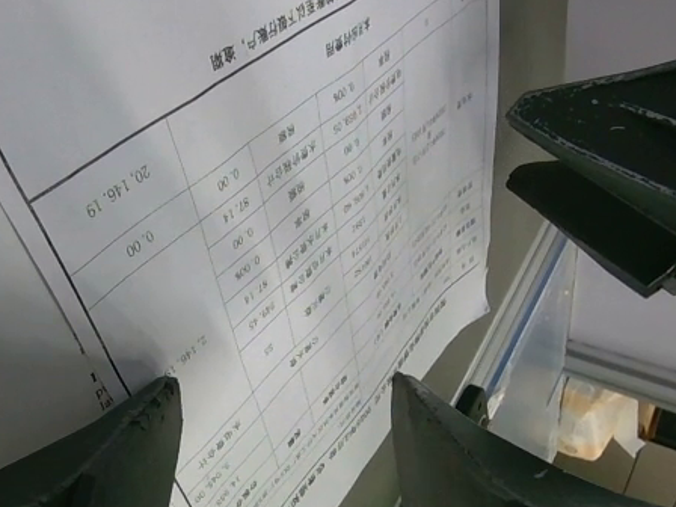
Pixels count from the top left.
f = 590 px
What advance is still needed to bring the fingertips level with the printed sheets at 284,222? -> 0.045 meters
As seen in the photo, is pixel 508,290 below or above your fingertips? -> above
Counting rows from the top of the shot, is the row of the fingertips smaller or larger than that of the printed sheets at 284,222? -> larger
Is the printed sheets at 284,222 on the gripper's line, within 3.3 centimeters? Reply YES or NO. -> YES
